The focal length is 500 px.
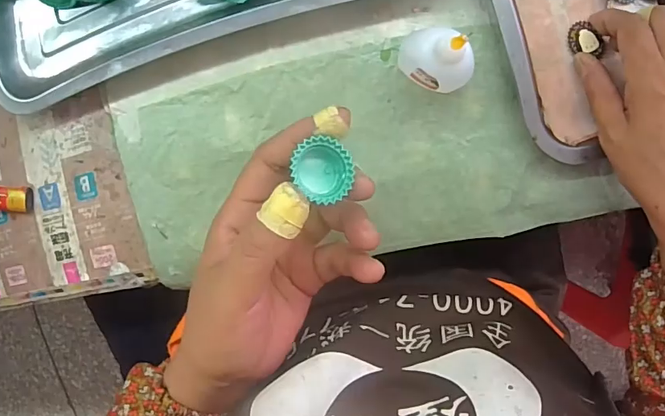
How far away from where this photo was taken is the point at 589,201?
0.329 m

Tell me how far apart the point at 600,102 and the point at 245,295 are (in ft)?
0.788

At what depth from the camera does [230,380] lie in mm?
263

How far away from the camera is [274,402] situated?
245 mm

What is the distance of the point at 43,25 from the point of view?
0.331 meters

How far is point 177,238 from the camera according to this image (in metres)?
0.346

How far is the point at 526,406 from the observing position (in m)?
0.228

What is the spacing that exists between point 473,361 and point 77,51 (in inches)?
13.80

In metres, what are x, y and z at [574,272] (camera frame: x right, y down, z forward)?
(0.610, 0.152, 1.140)

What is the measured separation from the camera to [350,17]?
0.316 m

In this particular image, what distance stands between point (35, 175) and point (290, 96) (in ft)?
0.710

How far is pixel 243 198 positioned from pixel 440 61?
12.6cm

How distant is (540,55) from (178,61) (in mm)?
249

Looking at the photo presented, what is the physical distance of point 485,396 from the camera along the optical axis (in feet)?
0.784

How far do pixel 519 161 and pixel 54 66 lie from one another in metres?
0.350

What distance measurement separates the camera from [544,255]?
462 millimetres

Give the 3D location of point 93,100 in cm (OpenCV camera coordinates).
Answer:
(-17.8, -8.4, 33.6)

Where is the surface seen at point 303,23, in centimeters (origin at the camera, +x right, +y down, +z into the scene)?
(-2.0, -12.4, 31.8)
